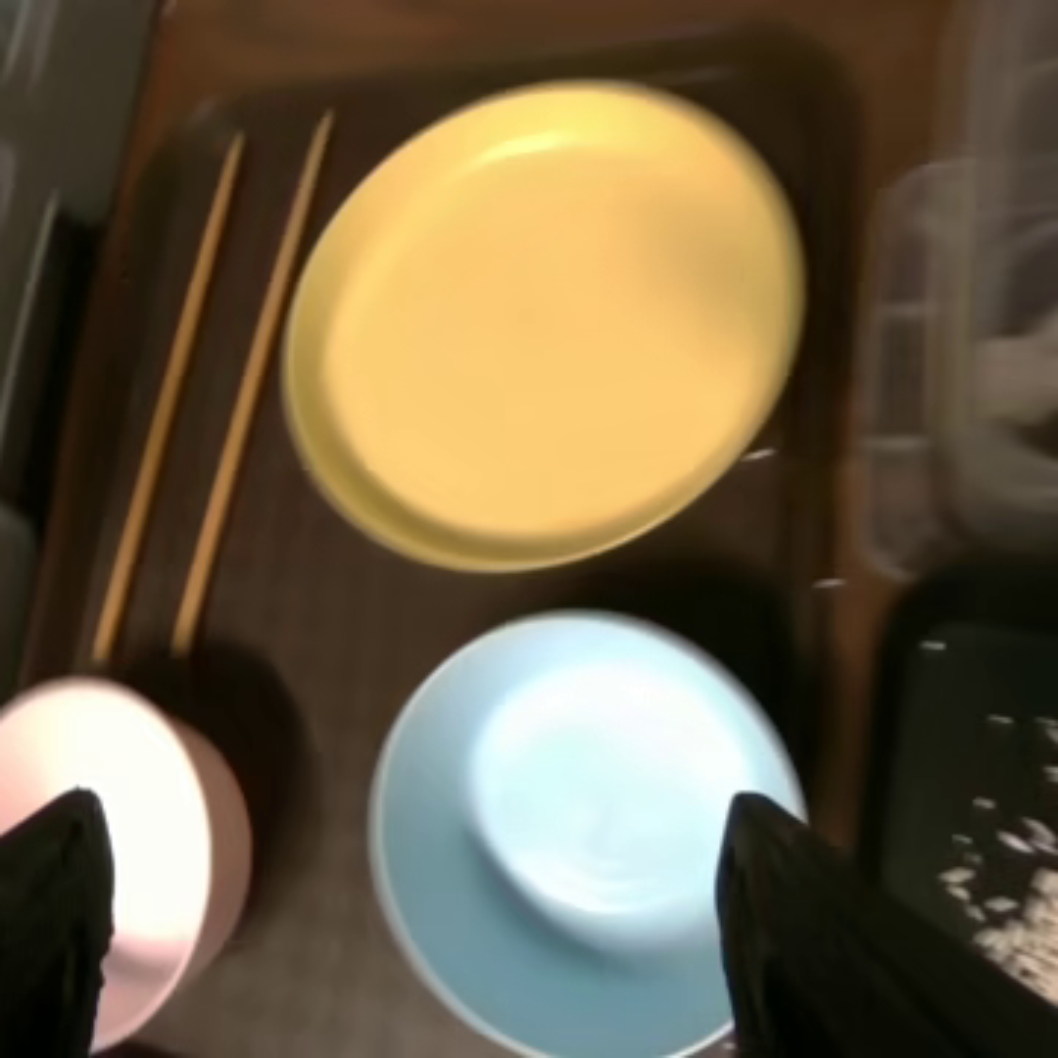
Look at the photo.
In this photo, the way the dark brown serving tray @ (336, 618) must go, left or right, to reach the yellow plate @ (545, 321) is right.
In image terms, the vertical direction the yellow plate @ (545, 321) must move to reach the dark brown serving tray @ (336, 618) is down.
